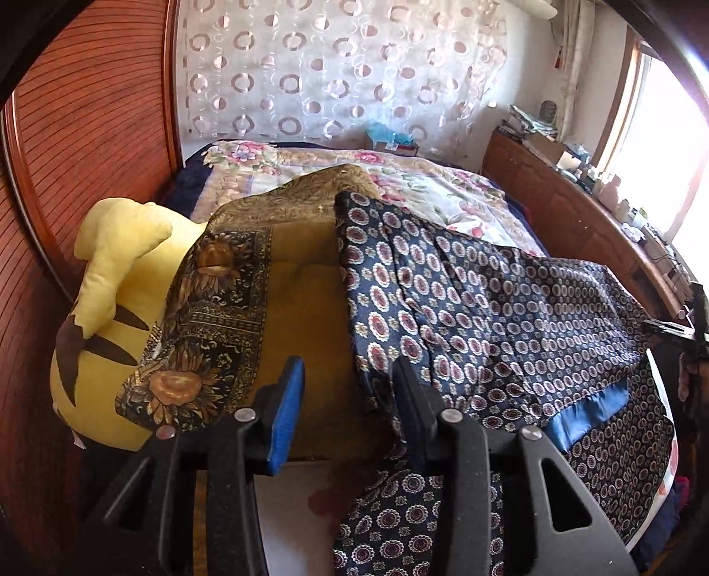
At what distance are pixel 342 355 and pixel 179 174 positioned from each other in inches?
37.20

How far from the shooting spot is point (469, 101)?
55.99 inches

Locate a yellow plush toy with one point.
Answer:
[111, 284]

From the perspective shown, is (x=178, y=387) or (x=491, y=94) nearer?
(x=178, y=387)

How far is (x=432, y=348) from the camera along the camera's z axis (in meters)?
0.145

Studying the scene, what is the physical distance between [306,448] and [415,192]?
39.05 inches

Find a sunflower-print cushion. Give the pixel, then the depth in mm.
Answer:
(213, 328), 146 mm

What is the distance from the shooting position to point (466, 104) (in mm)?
1441

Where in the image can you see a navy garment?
[488, 319]

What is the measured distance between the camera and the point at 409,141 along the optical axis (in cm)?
157.9

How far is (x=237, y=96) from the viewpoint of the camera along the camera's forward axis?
4.278 feet

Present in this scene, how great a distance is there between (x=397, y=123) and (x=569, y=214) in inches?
49.44

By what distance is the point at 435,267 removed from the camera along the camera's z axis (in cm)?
17.9

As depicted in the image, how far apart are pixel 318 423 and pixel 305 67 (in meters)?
1.863

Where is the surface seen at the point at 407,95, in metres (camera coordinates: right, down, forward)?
(0.405, -1.349, 1.427)

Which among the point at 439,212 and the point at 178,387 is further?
the point at 439,212

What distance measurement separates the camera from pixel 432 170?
1.122 metres

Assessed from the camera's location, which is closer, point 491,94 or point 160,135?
point 160,135

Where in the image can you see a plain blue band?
[590, 412]

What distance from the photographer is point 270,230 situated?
0.633ft

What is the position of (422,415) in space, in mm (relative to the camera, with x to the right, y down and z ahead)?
(23, 37, 78)
